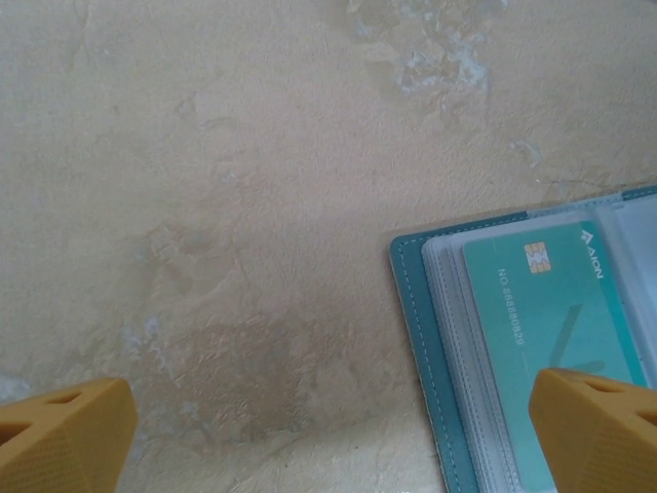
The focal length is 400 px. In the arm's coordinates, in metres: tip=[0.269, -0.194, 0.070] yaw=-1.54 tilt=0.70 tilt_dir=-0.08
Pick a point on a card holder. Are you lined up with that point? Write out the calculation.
Card holder: pixel (503, 461)
Where the gripper would land if lowered vertically: (313, 373)
Error right in the image: about 0.064 m
Error up in the image: about -0.028 m
Image right, in the arm's axes = (cos(yaw), sin(yaw)) = (cos(-1.54), sin(-1.54)) = (0.031, -1.000)
Image up, in the arm's axes = (-sin(yaw), cos(yaw)) = (1.000, 0.031)
Move = error right * image right + error up * image up = 0.064 * (0.031, -1.000) + (-0.028) * (1.000, 0.031) = (-0.026, -0.065) m
Target = tip + move = (0.269, -0.194) + (-0.026, -0.065) = (0.243, -0.259) m
Length of the move = sqrt((-0.026)^2 + (-0.065)^2) = 0.070 m
Lined up (within 0.02 m)? 0.070 >= 0.02, so no
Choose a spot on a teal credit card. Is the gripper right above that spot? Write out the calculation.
Teal credit card: pixel (544, 287)
Where the gripper would land if lowered vertically: (313, 373)
Error right in the image: about 0.082 m
Error up in the image: about 0.030 m
Image right, in the arm's axes = (cos(yaw), sin(yaw)) = (cos(-1.54), sin(-1.54)) = (0.031, -1.000)
Image up, in the arm's axes = (-sin(yaw), cos(yaw)) = (1.000, 0.031)
Move = error right * image right + error up * image up = 0.082 * (0.031, -1.000) + 0.030 * (1.000, 0.031) = (0.033, -0.081) m
Target = tip + move = (0.269, -0.194) + (0.033, -0.081) = (0.302, -0.275) m
Length of the move = sqrt(0.033^2 + (-0.081)^2) = 0.087 m
Lined up (within 0.02 m)? 0.087 >= 0.02, so no
